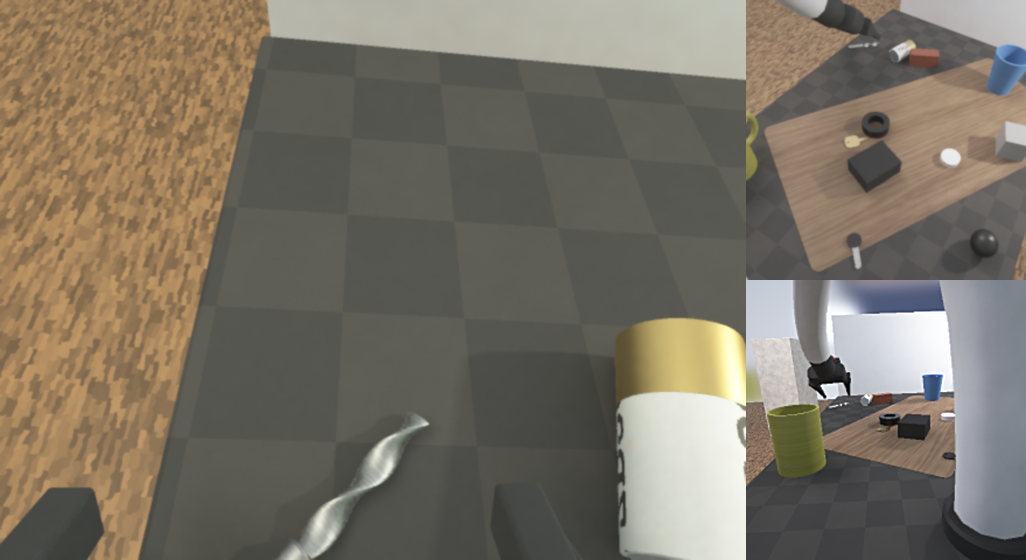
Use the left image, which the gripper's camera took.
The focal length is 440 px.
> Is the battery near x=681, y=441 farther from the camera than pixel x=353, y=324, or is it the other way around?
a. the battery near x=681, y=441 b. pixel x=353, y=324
b. pixel x=353, y=324
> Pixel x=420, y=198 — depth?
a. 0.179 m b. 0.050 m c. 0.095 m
a. 0.179 m
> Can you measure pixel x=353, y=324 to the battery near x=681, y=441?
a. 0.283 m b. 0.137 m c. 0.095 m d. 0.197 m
c. 0.095 m
